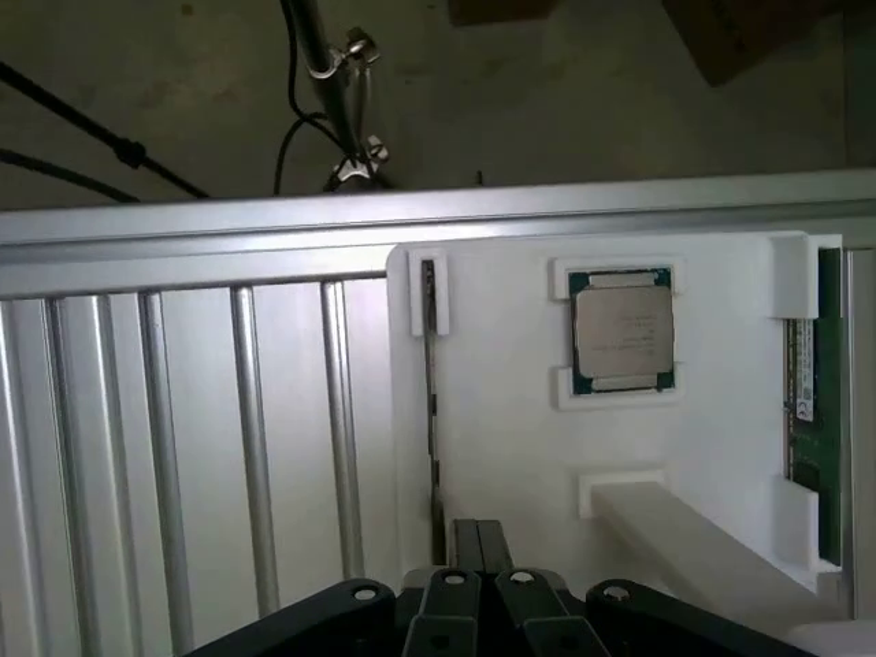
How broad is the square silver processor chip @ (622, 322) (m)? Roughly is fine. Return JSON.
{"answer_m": 0.04}

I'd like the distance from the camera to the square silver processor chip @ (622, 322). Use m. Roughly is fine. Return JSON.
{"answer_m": 0.23}

